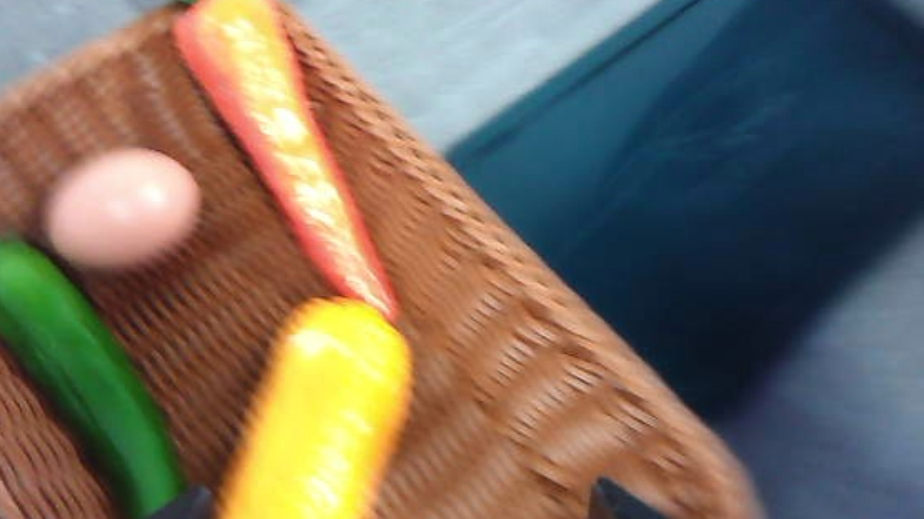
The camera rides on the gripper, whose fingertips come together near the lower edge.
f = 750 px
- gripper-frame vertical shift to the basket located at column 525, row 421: Down 7 centimeters.
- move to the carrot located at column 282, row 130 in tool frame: Left 5 centimeters, up 4 centimeters, forward 19 centimeters.
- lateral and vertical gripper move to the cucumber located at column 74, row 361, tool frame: Left 12 centimeters, down 4 centimeters.
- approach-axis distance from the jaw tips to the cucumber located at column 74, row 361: 15 centimeters.
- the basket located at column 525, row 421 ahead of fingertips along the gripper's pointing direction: 16 centimeters.
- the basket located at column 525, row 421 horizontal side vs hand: Right.
